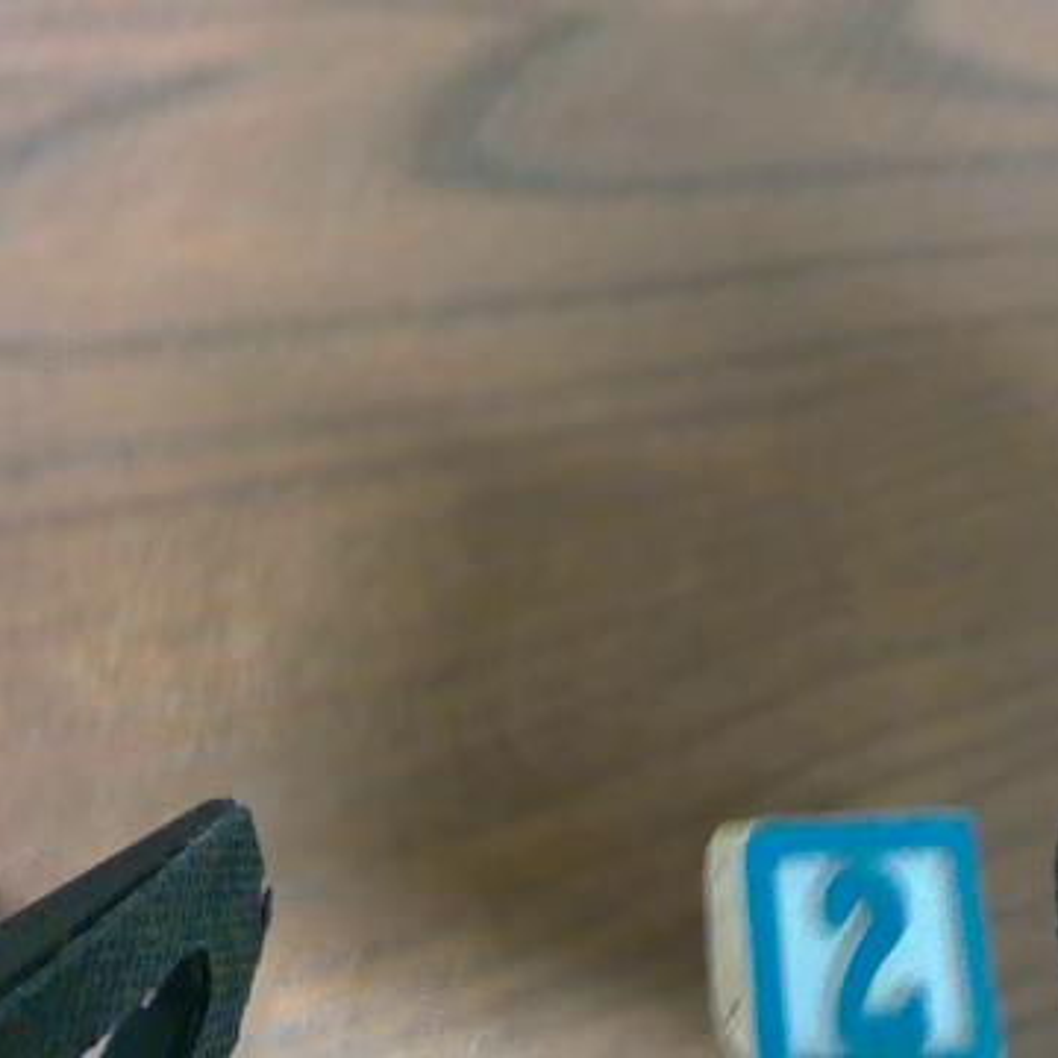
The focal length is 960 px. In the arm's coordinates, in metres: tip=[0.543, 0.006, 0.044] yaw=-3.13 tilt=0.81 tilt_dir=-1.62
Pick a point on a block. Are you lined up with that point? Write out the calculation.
Block: pixel (847, 915)
Going straight down, the gripper lands at: (624, 883)
Gap right in the picture ≈ 0.026 m
Gap up in the picture ≈ -0.004 m
Picture right, in the arm's axes = (cos(yaw), sin(yaw)) = (cos(-3.13), sin(-3.13)) = (-1.000, -0.012)
Picture up, in the arm's axes = (-sin(yaw), cos(yaw)) = (0.012, -1.000)
Move = gap right * picture right + gap up * picture up = 0.026 * (-1.000, -0.012) + (-0.004) * (0.012, -1.000) = (-0.026, 0.004) m
Goal = tip + move = (0.543, 0.006) + (-0.026, 0.004) = (0.517, 0.010) m
Length of the move = sqrt((-0.026)^2 + 0.004^2) = 0.026 m
Lined up (within 0.02 m)? 0.026 >= 0.02, so no
